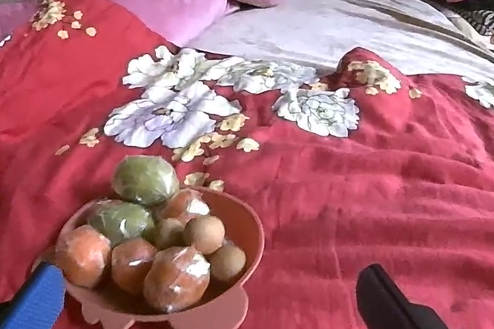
**Width across the green fruit located at (146, 181), please.**
It's about 2.1 inches across.

